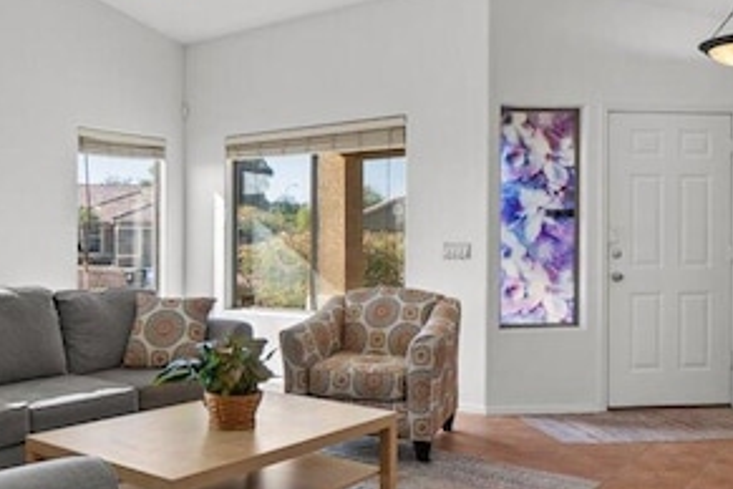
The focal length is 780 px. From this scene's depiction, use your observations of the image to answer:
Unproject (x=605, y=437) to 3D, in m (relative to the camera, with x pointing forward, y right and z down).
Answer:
(4.49, 1.35, 1.10)

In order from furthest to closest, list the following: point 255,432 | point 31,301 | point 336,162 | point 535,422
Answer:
point 336,162 → point 535,422 → point 31,301 → point 255,432

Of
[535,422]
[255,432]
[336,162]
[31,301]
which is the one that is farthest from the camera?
[336,162]

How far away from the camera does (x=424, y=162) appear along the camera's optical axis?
5234mm

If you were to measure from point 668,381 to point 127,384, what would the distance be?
3571mm

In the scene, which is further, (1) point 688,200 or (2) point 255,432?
(1) point 688,200

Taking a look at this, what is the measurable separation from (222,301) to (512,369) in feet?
8.12

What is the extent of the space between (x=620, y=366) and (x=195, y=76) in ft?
13.1

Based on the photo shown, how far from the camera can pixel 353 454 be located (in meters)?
4.02

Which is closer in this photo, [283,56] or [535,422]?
[535,422]

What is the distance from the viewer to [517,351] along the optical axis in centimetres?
510

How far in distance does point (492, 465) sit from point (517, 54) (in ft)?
8.67

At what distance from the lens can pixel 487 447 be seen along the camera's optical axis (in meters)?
4.21

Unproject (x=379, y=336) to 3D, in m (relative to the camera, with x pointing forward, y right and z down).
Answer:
(4.50, 0.06, 0.54)

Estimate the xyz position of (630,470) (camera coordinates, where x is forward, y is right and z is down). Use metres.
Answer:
(3.84, 1.28, 1.10)

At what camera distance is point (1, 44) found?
202 inches

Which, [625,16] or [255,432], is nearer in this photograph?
[255,432]

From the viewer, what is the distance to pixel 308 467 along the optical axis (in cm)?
304

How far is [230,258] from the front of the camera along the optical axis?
6.32m

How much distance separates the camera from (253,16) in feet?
19.1

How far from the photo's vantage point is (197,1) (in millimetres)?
5612

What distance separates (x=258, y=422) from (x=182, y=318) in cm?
159

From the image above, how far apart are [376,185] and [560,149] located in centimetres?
128
